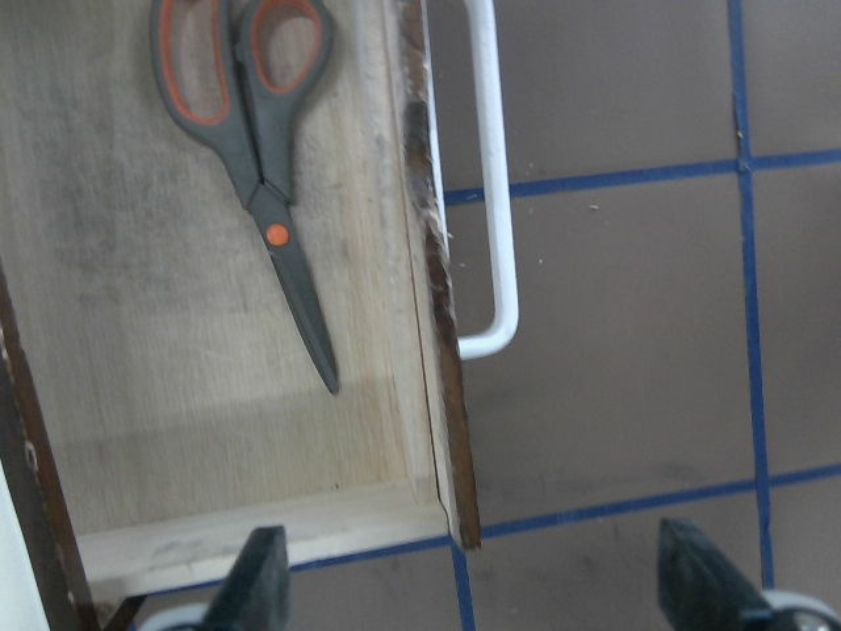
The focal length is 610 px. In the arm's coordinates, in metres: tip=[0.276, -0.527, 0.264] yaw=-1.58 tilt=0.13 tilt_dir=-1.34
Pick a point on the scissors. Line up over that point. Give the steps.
Scissors: at (250, 132)
Where the gripper would land: (421, 431)
Error right in the image ≈ -0.070 m
Error up in the image ≈ 0.134 m
Image right, in the arm's axes = (cos(yaw), sin(yaw)) = (cos(-1.58), sin(-1.58)) = (-0.009, -1.000)
Image up, in the arm's axes = (-sin(yaw), cos(yaw)) = (1.000, -0.009)
Move = error right × image right + error up × image up = -0.070 × (-0.009, -1.000) + 0.134 × (1.000, -0.009) = (0.135, 0.069) m
Target = tip + move = (0.276, -0.527) + (0.135, 0.069) = (0.411, -0.458) m
Length of the move = √(0.135² + 0.069²) = 0.152 m
Lined up before the move (within 0.02 m)? 0.152 ≥ 0.02, so no
